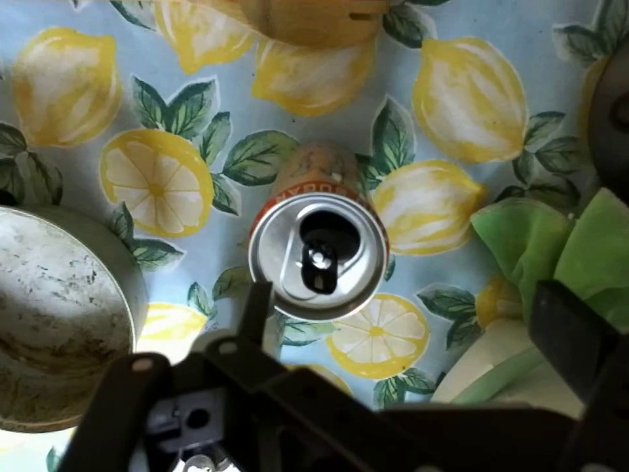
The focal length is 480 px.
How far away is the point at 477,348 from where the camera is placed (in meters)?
0.345

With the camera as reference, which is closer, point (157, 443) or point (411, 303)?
point (157, 443)

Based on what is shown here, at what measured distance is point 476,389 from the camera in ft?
0.957

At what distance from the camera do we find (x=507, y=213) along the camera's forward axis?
0.322 metres

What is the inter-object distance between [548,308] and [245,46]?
24.2 centimetres

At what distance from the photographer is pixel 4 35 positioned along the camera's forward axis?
1.015 feet

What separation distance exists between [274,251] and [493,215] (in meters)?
0.193

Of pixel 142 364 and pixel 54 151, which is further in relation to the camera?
pixel 54 151

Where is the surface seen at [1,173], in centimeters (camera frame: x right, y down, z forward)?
(-21.8, -4.4, 33.7)

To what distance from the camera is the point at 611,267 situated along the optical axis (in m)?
0.293

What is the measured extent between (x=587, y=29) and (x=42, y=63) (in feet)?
1.137

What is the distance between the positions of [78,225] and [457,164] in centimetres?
25.3

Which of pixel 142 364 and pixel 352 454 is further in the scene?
pixel 142 364

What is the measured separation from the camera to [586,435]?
0.251 feet

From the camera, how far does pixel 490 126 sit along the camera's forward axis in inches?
12.52

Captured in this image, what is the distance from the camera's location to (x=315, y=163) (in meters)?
0.230

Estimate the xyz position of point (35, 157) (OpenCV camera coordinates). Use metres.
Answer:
(-0.192, -0.054, 0.333)

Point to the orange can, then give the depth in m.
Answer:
[319,255], 0.186 m
